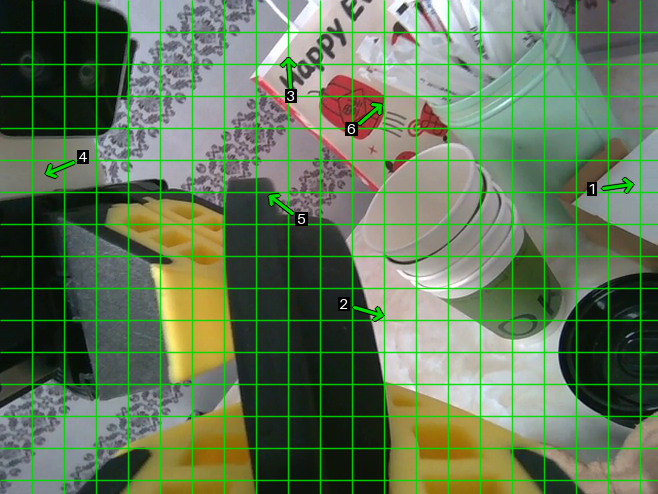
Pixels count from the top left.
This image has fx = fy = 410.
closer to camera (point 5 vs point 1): Point 5.
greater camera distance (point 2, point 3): Point 2.
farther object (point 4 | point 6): Point 6.
